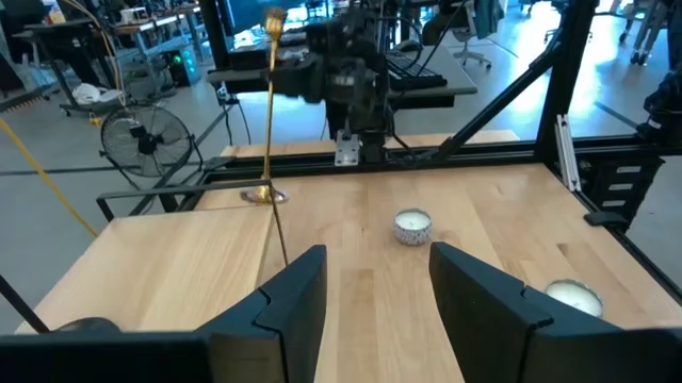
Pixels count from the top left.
- depth to the small tealight @ (412,225): 54 cm
- alignment offset from the tool axis to the white tealight @ (567,290): 26 cm right, 19 cm down
- the small tealight @ (412,225) L-R distance from jaws: 10 cm right
- fingertips to the white tealight @ (567,290) along approach axis: 25 cm
